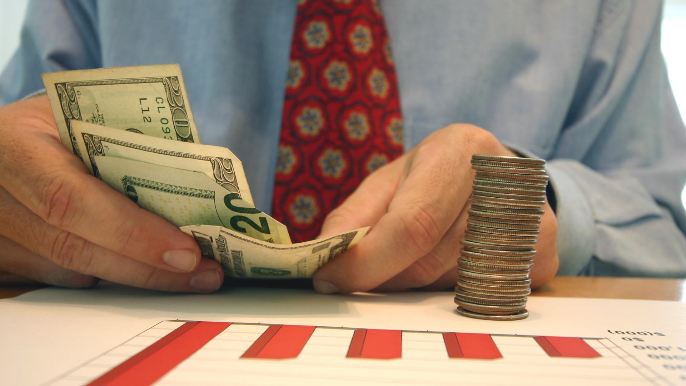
wondering how long the stack of coin located at (500, 237) is
1) 11cm
2) 3cm
3) 5cm
4) 23cm
Answer: 3
What's the stack of coin located at (500, 237)'s width (centimeters)? No need to be exact.
Answer: 2cm
Give the depth of the shirt cuff located at (568, 215) relative to the camera.
1) 14cm
2) 67cm
3) 6cm
4) 31cm
Answer: 4
Checking: how far is the silver coin located at (493, 317) from my camera right now?
1) 21cm
2) 11cm
Answer: 1
Let me know the depth of the stack of coin located at (500, 237).
1) 32cm
2) 21cm
Answer: 2
